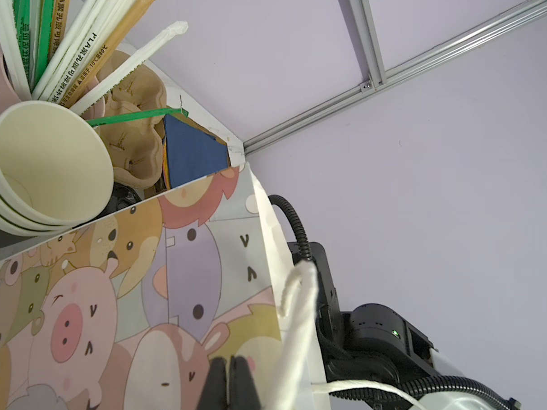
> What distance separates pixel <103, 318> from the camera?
13.4 cm
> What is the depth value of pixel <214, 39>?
61.4 cm
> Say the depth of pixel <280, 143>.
92.4 cm
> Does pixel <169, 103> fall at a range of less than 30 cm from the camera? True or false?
False
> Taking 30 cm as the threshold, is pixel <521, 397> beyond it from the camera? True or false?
True
